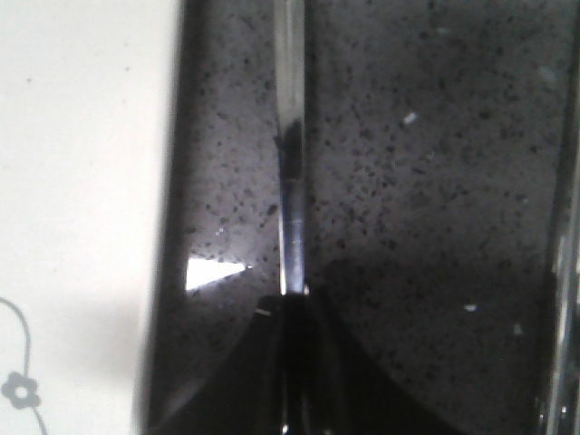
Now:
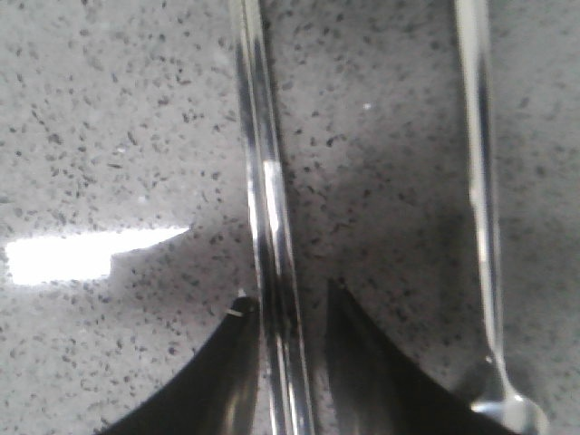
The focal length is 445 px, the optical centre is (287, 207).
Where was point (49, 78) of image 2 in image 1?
[377, 74]
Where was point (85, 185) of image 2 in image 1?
[384, 185]
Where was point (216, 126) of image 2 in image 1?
[533, 148]
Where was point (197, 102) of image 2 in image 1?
[519, 120]
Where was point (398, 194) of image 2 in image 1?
out of view
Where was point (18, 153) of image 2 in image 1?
[327, 143]
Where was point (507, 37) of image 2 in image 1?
out of view
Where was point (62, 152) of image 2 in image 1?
[371, 149]
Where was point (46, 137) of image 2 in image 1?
[358, 131]
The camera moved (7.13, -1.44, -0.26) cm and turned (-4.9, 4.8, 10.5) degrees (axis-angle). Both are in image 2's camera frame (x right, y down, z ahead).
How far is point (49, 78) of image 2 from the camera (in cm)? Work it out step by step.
In image 1: (377, 74)
Lens distortion: small
Corrected for the turn = (377, 74) rotated by (4.9, -4.8, -10.5) degrees = (311, 22)
Disparity in x = 311 - 49 = 262 px
Pixels from centre = 311 - 287 = 24 px
Depth = (focal length * move right - pixels from centre * move ahead) / disparity = (445 * 7.13 - 24 * (-0.26)) / 262 = (3172.85 - (-6.24)) / 262 = 3179.09 / 262 = 12.1 cm
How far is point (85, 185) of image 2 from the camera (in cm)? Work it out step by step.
In image 1: (384, 185)
Lens distortion: small
Corrected for the turn = (384, 185) rotated by (4.9, -4.8, -10.5) degrees = (337, 133)
Disparity in x = 337 - 85 = 252 px
Pixels from centre = 337 - 287 = 50 px
Depth = (focal length * move right - pixels from centre * move ahead) / disparity = (445 * 7.13 - 50 * (-0.26)) / 252 = (3172.85 - (-13)) / 252 = 3185.85 / 252 = 12.6 cm
